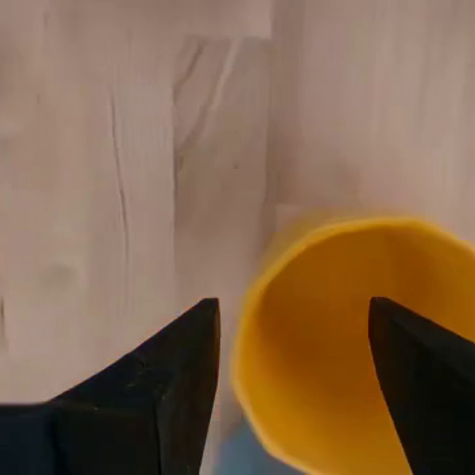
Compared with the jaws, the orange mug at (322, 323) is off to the right.
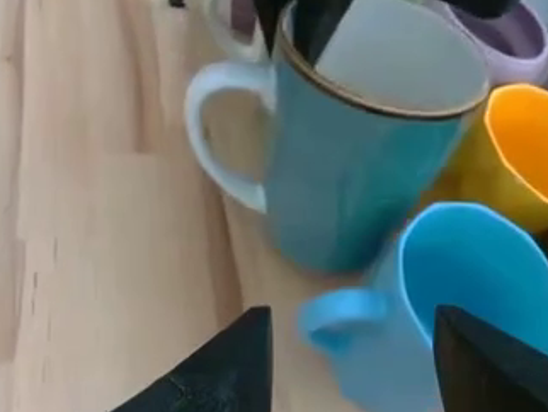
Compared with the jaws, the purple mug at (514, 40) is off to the right.
